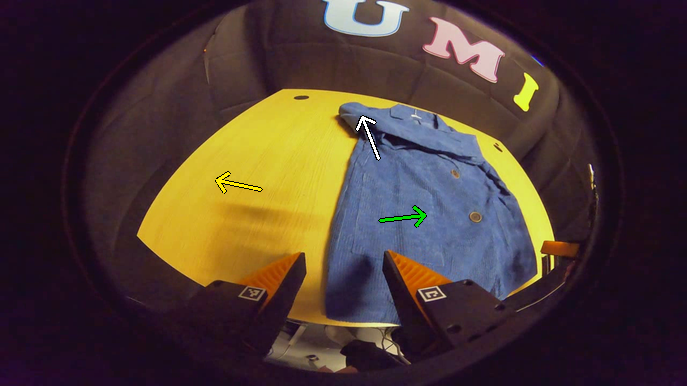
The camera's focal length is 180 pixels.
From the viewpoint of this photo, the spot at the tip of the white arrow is 29.8 cm away.
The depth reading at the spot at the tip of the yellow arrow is 22.1 cm.
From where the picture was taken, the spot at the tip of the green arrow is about 21.5 cm away.
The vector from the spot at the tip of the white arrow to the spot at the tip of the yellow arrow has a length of 28.9 cm.
